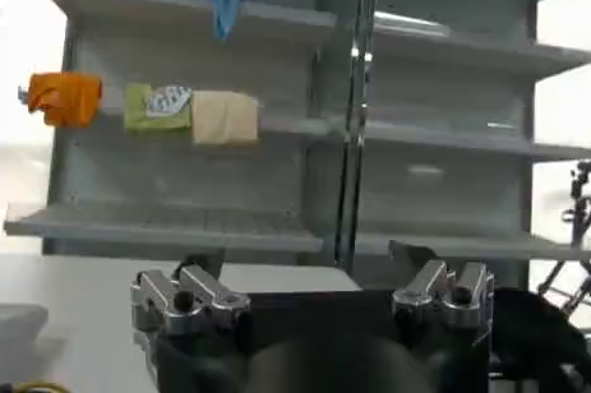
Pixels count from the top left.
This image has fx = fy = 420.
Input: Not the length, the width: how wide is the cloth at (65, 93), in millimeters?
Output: roughly 186 mm
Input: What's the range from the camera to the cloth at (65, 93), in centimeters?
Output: 115.4 cm, roughly.
